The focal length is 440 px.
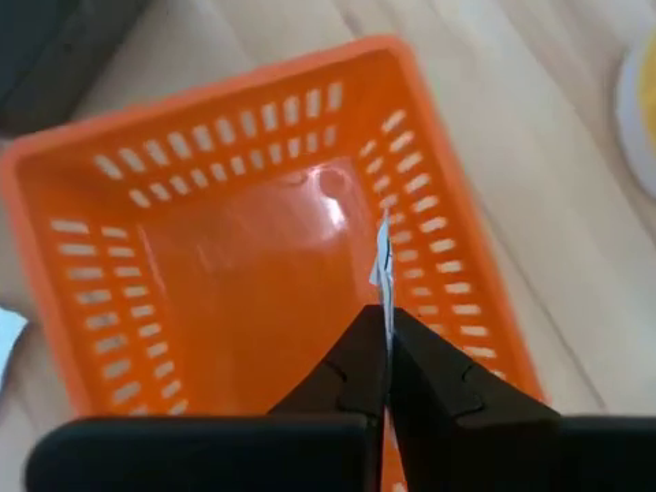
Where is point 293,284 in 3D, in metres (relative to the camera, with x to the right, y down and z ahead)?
(-0.013, 0.015, 0.169)

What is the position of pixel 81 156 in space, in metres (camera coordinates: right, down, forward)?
(-0.061, -0.022, 0.112)

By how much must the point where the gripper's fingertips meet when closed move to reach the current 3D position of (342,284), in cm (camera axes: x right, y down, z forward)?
(-0.9, -0.4, 6.2)

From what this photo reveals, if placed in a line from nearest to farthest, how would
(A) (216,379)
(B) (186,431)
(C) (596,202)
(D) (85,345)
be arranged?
1. (B) (186,431)
2. (D) (85,345)
3. (A) (216,379)
4. (C) (596,202)

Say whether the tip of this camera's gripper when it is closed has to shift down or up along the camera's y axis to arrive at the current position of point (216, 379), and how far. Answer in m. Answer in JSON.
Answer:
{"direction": "down", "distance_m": 0.030}

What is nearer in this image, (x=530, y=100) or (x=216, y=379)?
(x=216, y=379)

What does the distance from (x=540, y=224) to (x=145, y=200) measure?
0.506ft

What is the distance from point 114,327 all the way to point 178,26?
0.392ft

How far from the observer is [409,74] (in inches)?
4.51

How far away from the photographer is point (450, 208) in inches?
4.65

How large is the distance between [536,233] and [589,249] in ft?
0.082

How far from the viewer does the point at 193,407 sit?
0.162 meters

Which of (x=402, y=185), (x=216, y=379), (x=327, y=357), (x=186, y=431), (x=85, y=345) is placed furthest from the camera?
(x=216, y=379)

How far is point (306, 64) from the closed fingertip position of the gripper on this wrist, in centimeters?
6.7

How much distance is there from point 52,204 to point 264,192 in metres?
0.073

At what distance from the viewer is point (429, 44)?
186 mm

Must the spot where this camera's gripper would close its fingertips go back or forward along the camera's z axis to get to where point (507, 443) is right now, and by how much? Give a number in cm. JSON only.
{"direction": "back", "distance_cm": 6.6}

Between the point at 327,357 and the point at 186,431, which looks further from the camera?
the point at 327,357

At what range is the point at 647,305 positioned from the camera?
0.184 metres

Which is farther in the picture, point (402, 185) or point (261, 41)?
point (261, 41)

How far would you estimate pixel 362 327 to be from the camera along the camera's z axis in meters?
0.091

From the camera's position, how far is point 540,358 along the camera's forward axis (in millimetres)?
178

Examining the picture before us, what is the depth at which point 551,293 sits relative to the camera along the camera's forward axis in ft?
0.593

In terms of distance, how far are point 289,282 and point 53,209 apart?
8.0 centimetres

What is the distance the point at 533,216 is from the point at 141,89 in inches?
6.52

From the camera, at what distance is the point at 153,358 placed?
146mm

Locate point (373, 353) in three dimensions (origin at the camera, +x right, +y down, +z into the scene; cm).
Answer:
(0.8, 1.9, 7.8)
